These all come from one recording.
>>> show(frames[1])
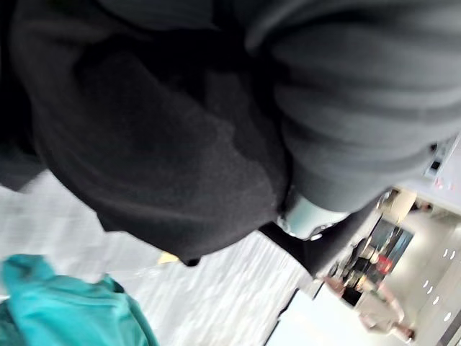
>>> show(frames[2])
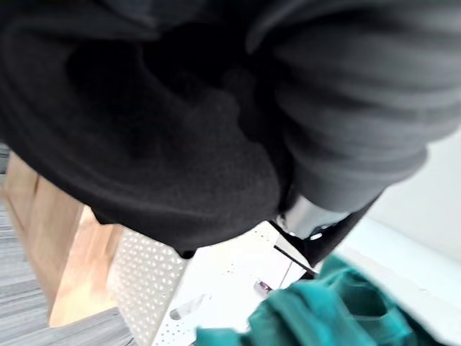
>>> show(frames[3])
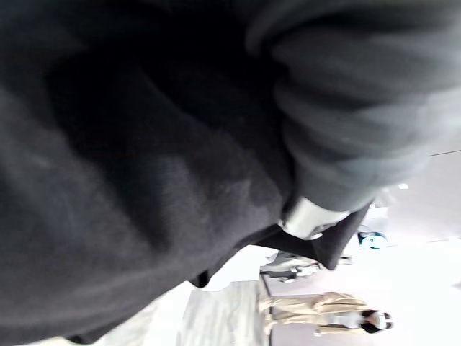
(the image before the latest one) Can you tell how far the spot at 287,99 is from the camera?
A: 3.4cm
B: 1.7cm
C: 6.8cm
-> C
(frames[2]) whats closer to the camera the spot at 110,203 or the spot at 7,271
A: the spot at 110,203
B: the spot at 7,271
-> A
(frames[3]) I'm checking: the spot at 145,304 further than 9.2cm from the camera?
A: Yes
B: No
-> A
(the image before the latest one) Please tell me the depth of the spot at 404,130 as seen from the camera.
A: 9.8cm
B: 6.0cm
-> B
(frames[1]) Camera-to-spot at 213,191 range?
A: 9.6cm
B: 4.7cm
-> A
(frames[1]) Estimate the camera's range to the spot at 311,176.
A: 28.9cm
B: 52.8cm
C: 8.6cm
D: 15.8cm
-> C
